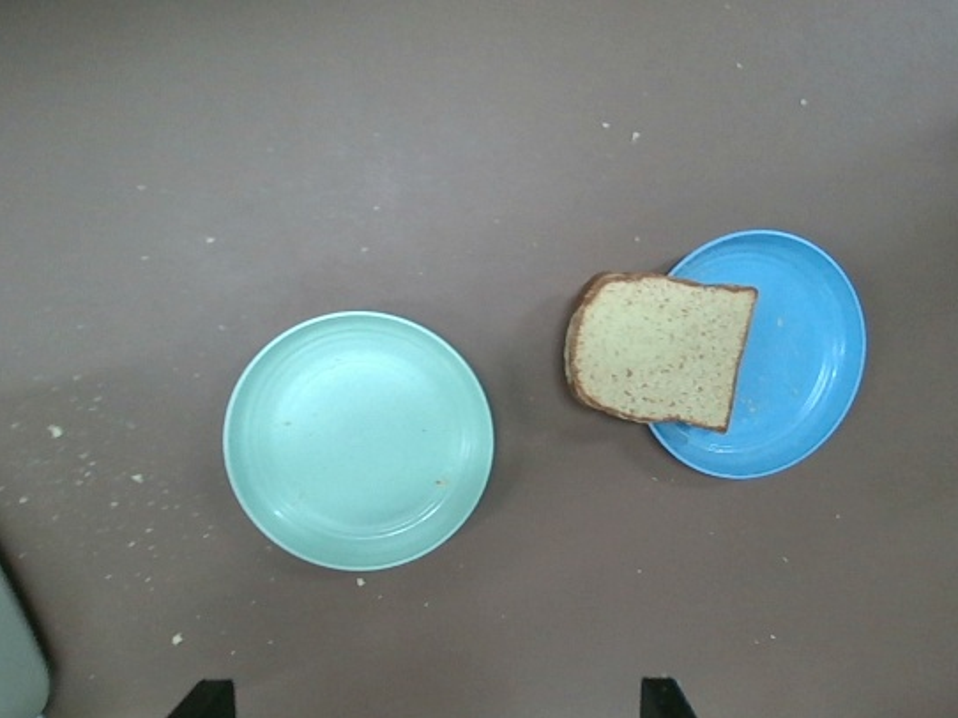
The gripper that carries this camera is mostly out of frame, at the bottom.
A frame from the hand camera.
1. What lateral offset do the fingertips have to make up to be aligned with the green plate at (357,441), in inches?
3.5in to the left
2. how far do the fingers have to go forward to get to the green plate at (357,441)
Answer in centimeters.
36.8cm
